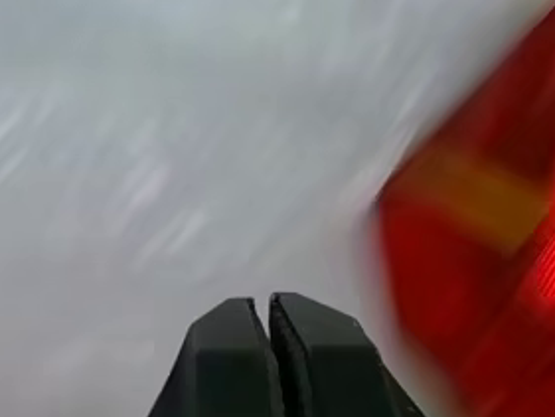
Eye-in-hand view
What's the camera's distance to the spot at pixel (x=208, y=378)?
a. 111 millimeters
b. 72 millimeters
b
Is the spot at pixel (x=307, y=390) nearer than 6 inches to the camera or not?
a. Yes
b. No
a
